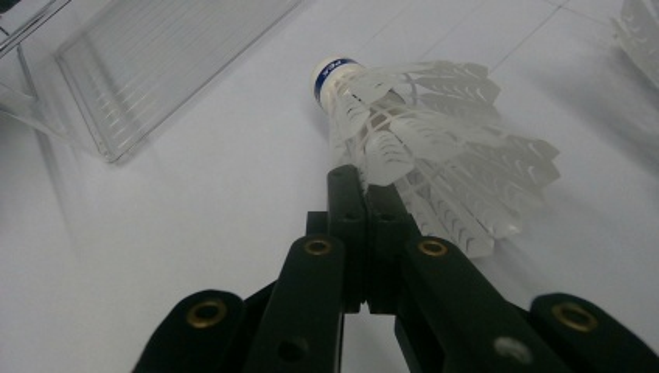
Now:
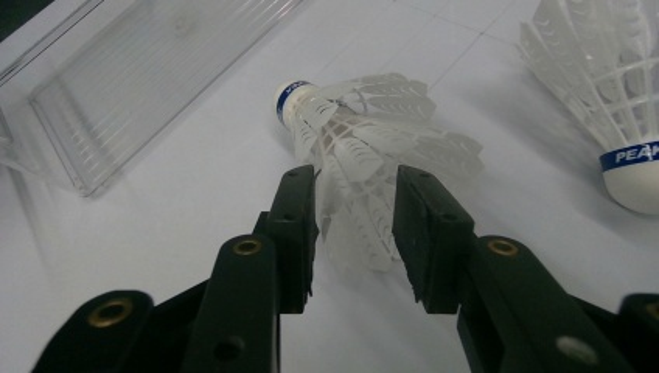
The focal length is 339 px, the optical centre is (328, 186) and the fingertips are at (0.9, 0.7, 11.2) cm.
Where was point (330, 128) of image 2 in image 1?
[368, 117]
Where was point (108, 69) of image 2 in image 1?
[136, 28]
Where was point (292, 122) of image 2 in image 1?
[332, 101]
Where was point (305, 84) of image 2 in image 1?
[350, 62]
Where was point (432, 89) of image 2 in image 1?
[496, 69]
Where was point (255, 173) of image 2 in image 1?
[288, 152]
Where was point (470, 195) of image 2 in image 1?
[537, 206]
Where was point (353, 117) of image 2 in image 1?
[397, 105]
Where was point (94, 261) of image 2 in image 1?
[117, 232]
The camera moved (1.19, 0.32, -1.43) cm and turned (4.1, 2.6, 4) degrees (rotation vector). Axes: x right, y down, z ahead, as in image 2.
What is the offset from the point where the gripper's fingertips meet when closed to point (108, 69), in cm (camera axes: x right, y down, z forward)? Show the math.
In image 1: (136, 28)
Lens distortion: small
Without the rotation = (136, 28) rotated by (-4.1, -2.6, -4) degrees = (111, 67)
Shift in x = 111 - 108 = 3 px, too small to triangulate
Estimated depth ≈ 26.3 cm
Right of the camera ≈ -17.3 cm
Down from the camera ≈ -9.2 cm
From the fingertips = (right, down, depth) - fingertips = (-17.3, -9.2, 26.3) - (0.9, 0.7, 11.2) = (-18.2, -9.9, 15.1) cm
Would closing now pinch that exact spot? no
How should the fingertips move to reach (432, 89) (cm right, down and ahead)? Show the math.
In image 1: (496, 69)
Lens distortion: small
Without the rotation = (496, 69) rotated by (-4.1, -2.6, -4) degrees = (466, 87)
Shift in x = 466 - 432 = 34 px
Pixels from centre = 466 - 328 = 138 px
Depth = (focal length · move right - pixels from centre · move ahead) / shift = (339 · 1.19 - 138 · (-1.43)) / 34 = (403.41 - (-197.34)) / 34 = 600.75 / 34 = 17.7 cm
Right of the camera = (x - centre x) · depth / focal length = (432 - 328) · 17.7 / 339 = 5.4 cm
Down from the camera = (y - centre y) · depth / focal length = (89 - 186) · 17.7 / 339 = -5.1 cm
From the fingertips = (right, down, depth) - fingertips = (5.4, -5.1, 17.7) - (0.9, 0.7, 11.2) = (4.5, -5.8, 6.5) cm
Would closing now pinch that exact spot? no
